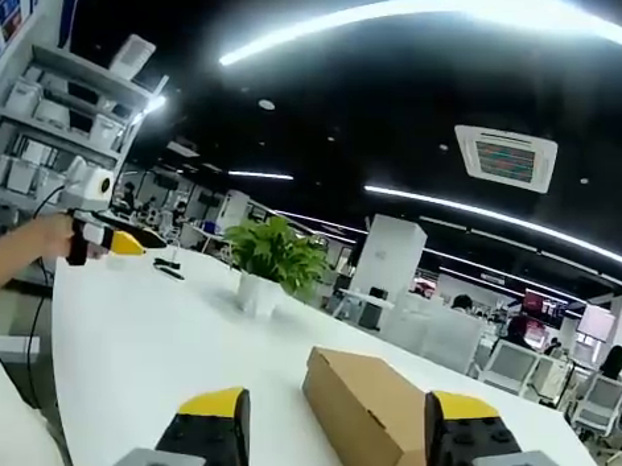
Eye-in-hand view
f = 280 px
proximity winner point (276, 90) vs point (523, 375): point (523, 375)
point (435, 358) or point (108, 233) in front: point (108, 233)
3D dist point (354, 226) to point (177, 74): 398 cm
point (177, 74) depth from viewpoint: 288 cm
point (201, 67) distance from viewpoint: 270 cm
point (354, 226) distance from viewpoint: 520 cm
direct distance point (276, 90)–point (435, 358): 301 cm
